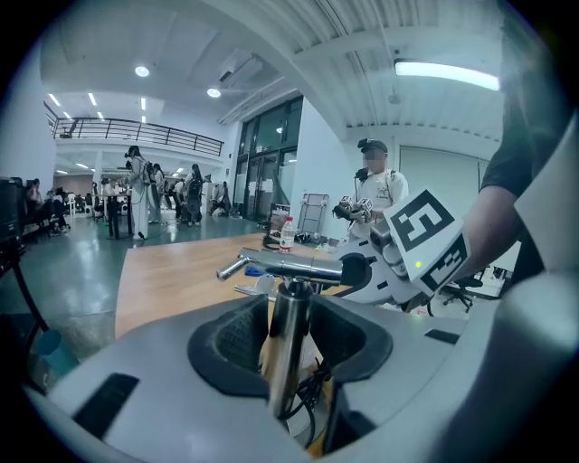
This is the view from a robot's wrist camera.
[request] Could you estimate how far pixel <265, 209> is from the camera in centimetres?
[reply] 425 cm
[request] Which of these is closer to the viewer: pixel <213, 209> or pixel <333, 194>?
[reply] Pixel <333, 194>
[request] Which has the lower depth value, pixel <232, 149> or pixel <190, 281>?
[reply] Pixel <190, 281>
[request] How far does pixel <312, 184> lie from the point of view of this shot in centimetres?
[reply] 309 cm
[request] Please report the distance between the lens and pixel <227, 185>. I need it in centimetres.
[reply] 504 cm
